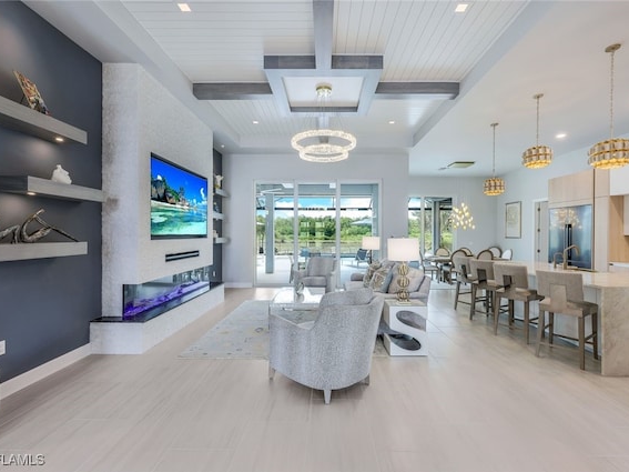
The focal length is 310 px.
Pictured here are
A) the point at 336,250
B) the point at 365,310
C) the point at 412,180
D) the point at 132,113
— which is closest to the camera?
the point at 365,310

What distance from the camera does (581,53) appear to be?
122 inches

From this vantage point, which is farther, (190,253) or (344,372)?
(190,253)

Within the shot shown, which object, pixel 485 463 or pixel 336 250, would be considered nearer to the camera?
pixel 485 463

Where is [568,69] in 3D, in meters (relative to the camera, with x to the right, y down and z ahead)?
(2.86, -1.87, 3.42)

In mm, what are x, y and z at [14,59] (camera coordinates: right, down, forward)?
(-2531, -1493, 2711)

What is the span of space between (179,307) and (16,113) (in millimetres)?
2816

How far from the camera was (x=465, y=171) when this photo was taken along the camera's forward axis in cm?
936

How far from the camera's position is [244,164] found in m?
7.90

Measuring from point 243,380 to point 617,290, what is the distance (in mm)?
3691

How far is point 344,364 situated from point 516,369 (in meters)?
1.94

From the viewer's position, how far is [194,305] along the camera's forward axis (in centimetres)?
497

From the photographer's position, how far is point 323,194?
798 cm

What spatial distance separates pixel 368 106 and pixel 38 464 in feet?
17.1

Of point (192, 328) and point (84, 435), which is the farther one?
point (192, 328)

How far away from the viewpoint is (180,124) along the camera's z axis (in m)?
4.76

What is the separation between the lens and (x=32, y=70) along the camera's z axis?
288cm

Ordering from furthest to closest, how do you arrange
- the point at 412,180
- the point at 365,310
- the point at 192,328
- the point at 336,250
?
the point at 412,180 → the point at 336,250 → the point at 192,328 → the point at 365,310

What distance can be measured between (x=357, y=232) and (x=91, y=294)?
229 inches

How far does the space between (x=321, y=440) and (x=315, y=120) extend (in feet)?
17.9

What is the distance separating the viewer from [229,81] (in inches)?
183

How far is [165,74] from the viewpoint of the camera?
3.96 meters

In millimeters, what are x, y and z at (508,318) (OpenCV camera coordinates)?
(2934, 1239, 4617)
